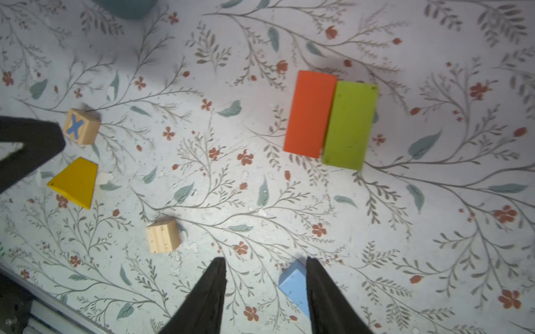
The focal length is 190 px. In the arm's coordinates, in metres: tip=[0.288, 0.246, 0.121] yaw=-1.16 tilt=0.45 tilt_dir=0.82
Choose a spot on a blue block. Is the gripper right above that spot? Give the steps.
Blue block: pixel (292, 281)
Where the gripper would land: (282, 207)
Error right in the image ≈ 0.011 m
Error up in the image ≈ -0.067 m
Image right, in the arm's axes = (cos(yaw), sin(yaw)) = (cos(-1.16), sin(-1.16)) = (0.399, -0.917)
Image up, in the arm's axes = (-sin(yaw), cos(yaw)) = (0.917, 0.399)
Move = error right × image right + error up × image up = 0.011 × (0.399, -0.917) + (-0.067) × (0.917, 0.399) = (-0.057, -0.037) m
Target = tip + move = (0.288, 0.246) + (-0.057, -0.037) = (0.231, 0.209) m
Length of the move = √((-0.057)² + (-0.037)²) = 0.068 m
Lined up (within 0.02 m)? 0.068 ≥ 0.02, so no
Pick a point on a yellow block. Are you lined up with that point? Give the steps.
Yellow block: pixel (73, 182)
Where the gripper would land: (282, 207)
Error right in the image ≈ -0.239 m
Error up in the image ≈ 0.022 m
Image right, in the arm's axes = (cos(yaw), sin(yaw)) = (cos(-1.16), sin(-1.16)) = (0.399, -0.917)
Image up, in the arm's axes = (-sin(yaw), cos(yaw)) = (0.917, 0.399)
Move = error right × image right + error up × image up = -0.239 × (0.399, -0.917) + 0.022 × (0.917, 0.399) = (-0.075, 0.228) m
Target = tip + move = (0.288, 0.246) + (-0.075, 0.228) = (0.213, 0.474) m
Length of the move = √((-0.075)² + 0.228²) = 0.240 m
Lined up (within 0.02 m)? 0.240 ≥ 0.02, so no
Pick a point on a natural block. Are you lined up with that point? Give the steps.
Natural block: pixel (162, 232)
Where the gripper would land: (282, 207)
Error right in the image ≈ -0.134 m
Error up in the image ≈ -0.029 m
Image right, in the arm's axes = (cos(yaw), sin(yaw)) = (cos(-1.16), sin(-1.16)) = (0.399, -0.917)
Image up, in the arm's axes = (-sin(yaw), cos(yaw)) = (0.917, 0.399)
Move = error right × image right + error up × image up = -0.134 × (0.399, -0.917) + (-0.029) × (0.917, 0.399) = (-0.080, 0.111) m
Target = tip + move = (0.288, 0.246) + (-0.080, 0.111) = (0.208, 0.357) m
Length of the move = √((-0.080)² + 0.111²) = 0.137 m
Lined up (within 0.02 m)? 0.137 ≥ 0.02, so no
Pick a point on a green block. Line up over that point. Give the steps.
Green block: pixel (355, 95)
Where the gripper would land: (282, 207)
Error right in the image ≈ 0.057 m
Error up in the image ≈ 0.094 m
Image right, in the arm's axes = (cos(yaw), sin(yaw)) = (cos(-1.16), sin(-1.16)) = (0.399, -0.917)
Image up, in the arm's axes = (-sin(yaw), cos(yaw)) = (0.917, 0.399)
Move = error right × image right + error up × image up = 0.057 × (0.399, -0.917) + 0.094 × (0.917, 0.399) = (0.109, -0.015) m
Target = tip + move = (0.288, 0.246) + (0.109, -0.015) = (0.397, 0.231) m
Length of the move = √(0.109² + (-0.015)²) = 0.110 m
Lined up already (within 0.02 m)? 0.110 ≥ 0.02, so no
